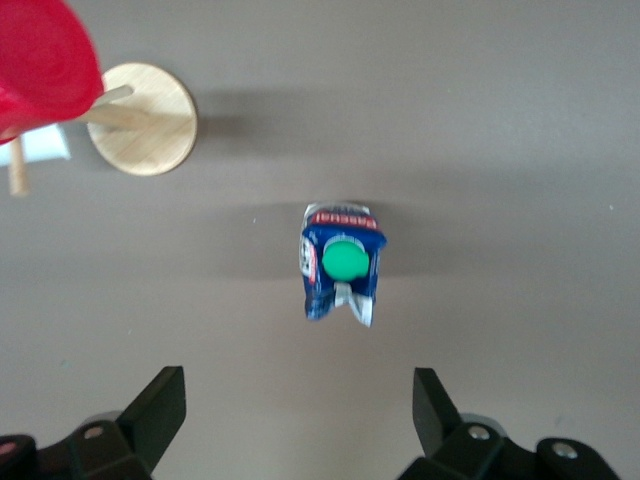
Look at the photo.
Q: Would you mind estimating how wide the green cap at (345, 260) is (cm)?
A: 3.6
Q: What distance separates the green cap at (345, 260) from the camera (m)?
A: 0.299
